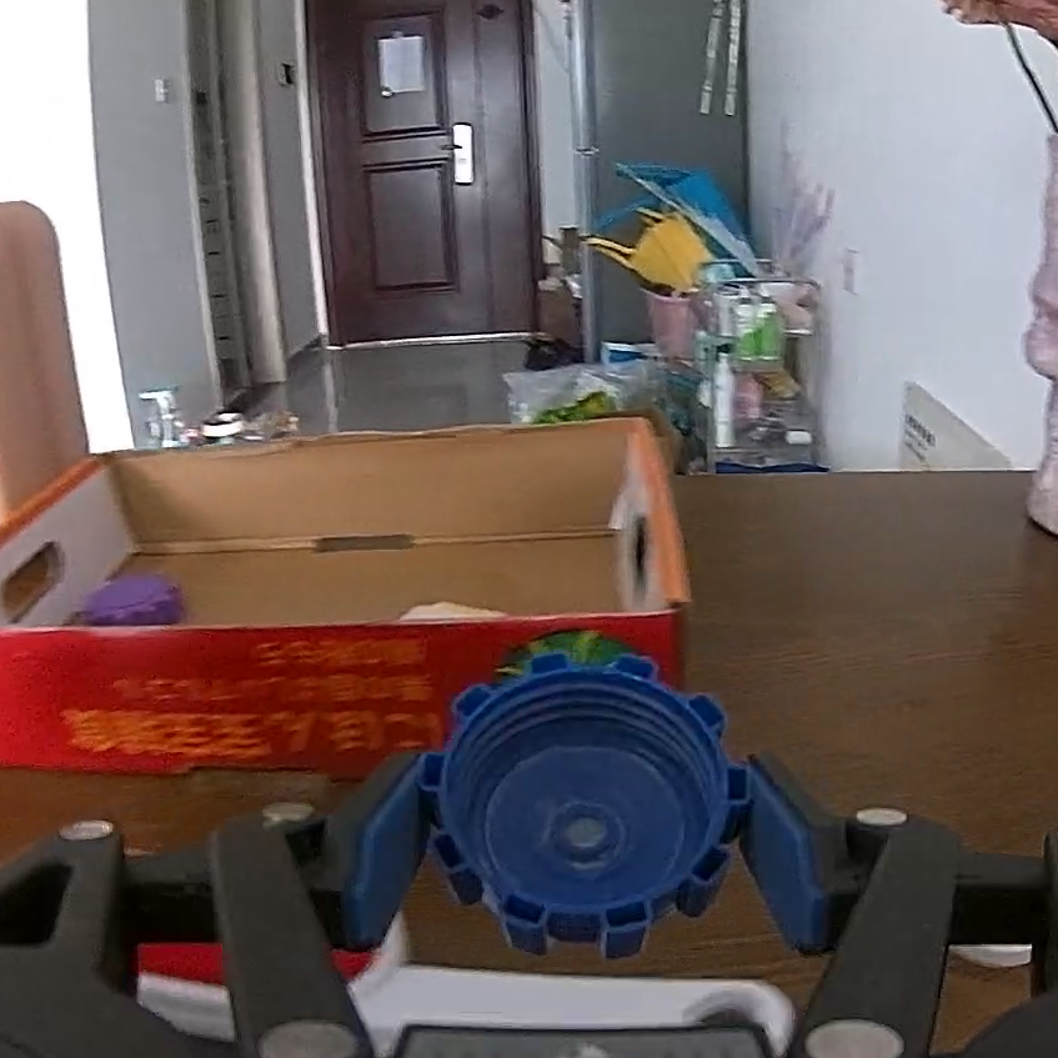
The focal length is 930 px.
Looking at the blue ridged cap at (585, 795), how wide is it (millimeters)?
About 44 millimeters.
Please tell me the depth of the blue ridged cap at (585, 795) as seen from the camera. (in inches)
About 5.5 inches.
